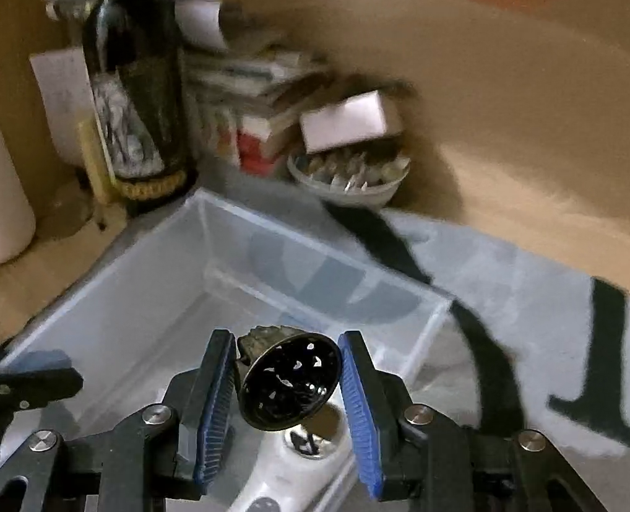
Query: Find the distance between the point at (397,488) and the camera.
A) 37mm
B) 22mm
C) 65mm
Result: C) 65mm
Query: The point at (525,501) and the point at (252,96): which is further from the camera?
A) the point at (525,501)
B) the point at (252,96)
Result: B) the point at (252,96)
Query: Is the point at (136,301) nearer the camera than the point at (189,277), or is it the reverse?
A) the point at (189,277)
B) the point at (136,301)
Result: B) the point at (136,301)
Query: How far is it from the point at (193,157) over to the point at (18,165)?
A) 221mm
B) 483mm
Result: A) 221mm
